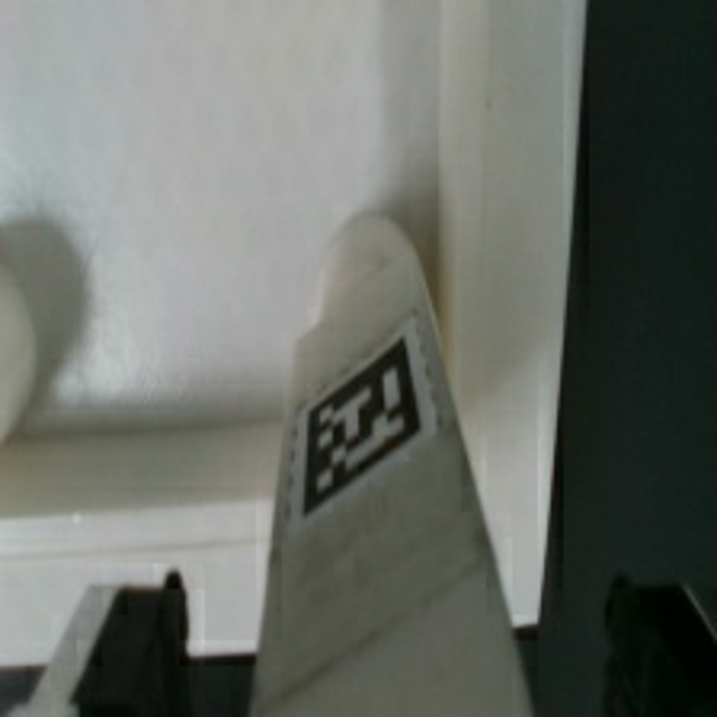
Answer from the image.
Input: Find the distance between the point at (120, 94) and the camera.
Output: 5.3 inches
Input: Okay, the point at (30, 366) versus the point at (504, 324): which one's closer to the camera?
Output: the point at (504, 324)
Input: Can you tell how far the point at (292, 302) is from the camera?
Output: 5.8 inches
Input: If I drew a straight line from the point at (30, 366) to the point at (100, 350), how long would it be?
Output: 0.7 inches
